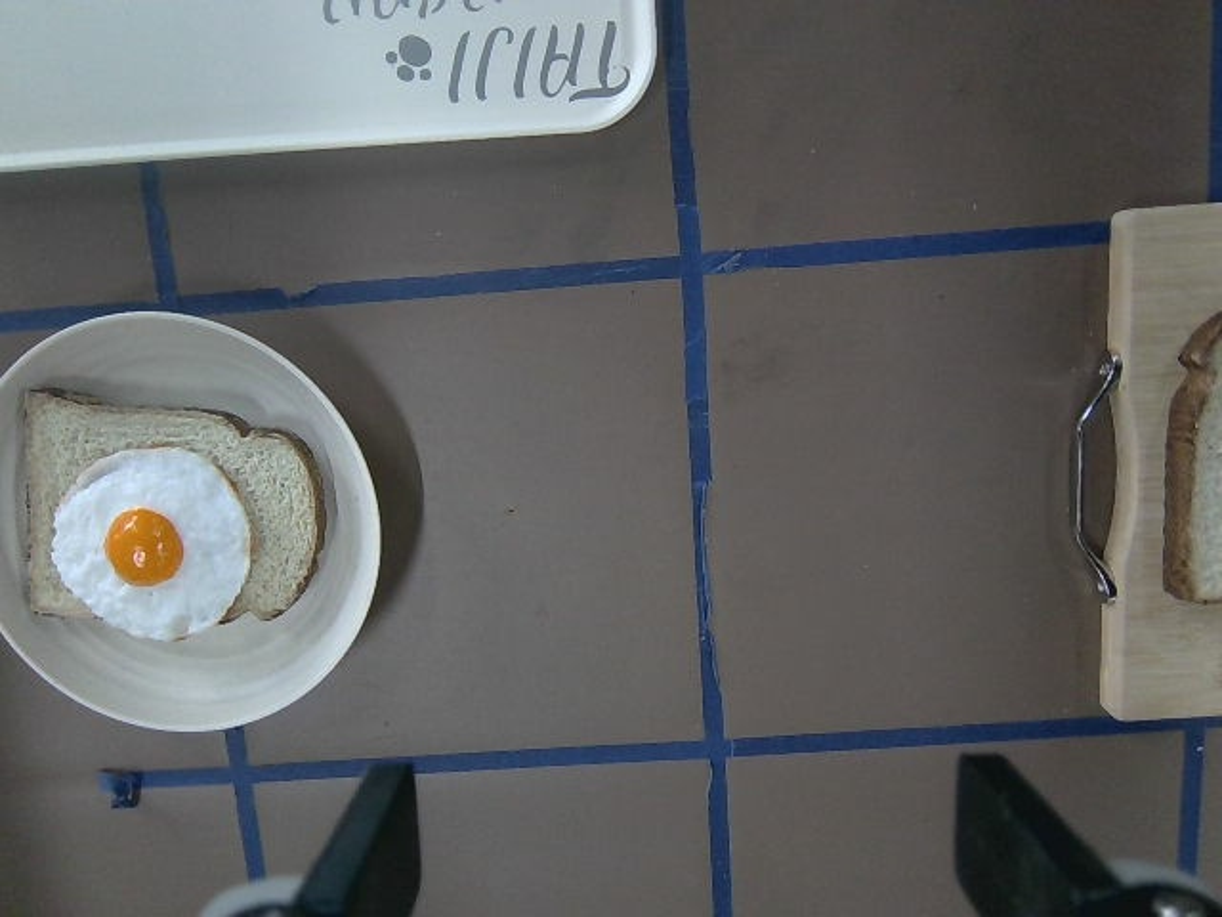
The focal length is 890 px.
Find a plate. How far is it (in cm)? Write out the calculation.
Pixel: (226, 677)
Opposite edges: (189, 318), (189, 730)
Apparent size = 730 − 318 = 412 px
Physical size ≈ 19.8 cm
Distance from the camera = focal length × physical size / apparent size = 890 × 19.8 / 412 = 42.8 cm
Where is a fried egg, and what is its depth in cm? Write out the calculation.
Pixel: (149, 543)
Opposite edges: (52, 543), (249, 543)
Apparent size = 249 − 52 = 197 px
Physical size ≈ 9.1 cm
Distance from the camera = focal length × physical size / apparent size = 890 × 9.1 / 197 = 41.1 cm
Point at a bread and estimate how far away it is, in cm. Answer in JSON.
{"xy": [270, 467], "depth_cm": 41.1}
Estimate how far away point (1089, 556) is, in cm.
41.8
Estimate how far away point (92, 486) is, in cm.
40.7
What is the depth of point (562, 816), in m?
0.456
